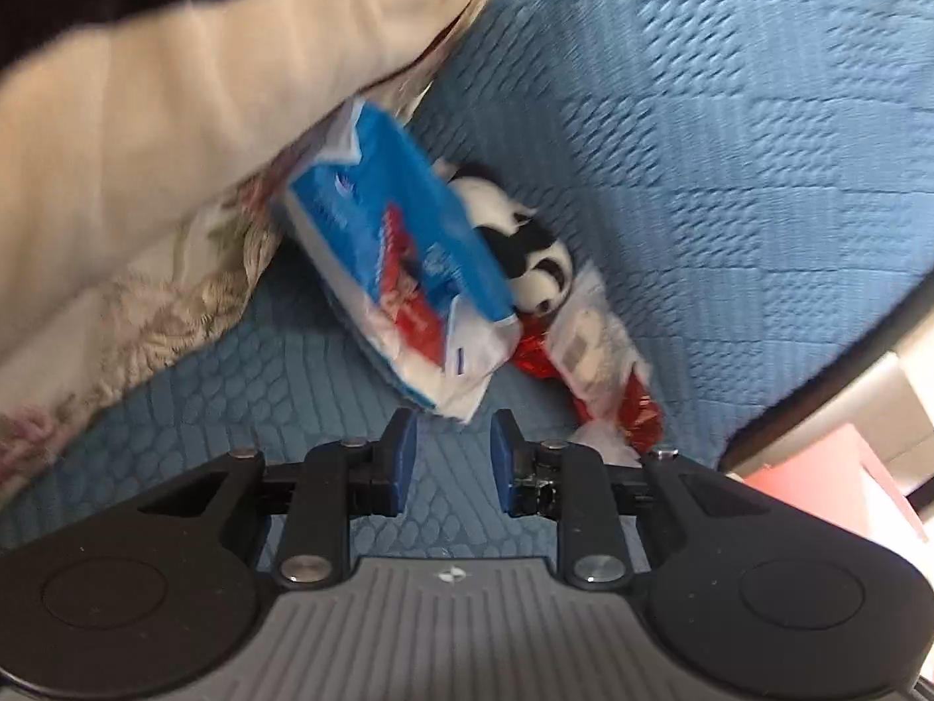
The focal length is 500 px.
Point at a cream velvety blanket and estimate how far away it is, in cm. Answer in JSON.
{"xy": [125, 52], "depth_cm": 9.5}
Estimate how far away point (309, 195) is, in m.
0.206
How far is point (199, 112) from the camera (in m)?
0.125
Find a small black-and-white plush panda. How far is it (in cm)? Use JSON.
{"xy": [534, 261], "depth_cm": 30.3}
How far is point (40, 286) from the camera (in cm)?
9.3
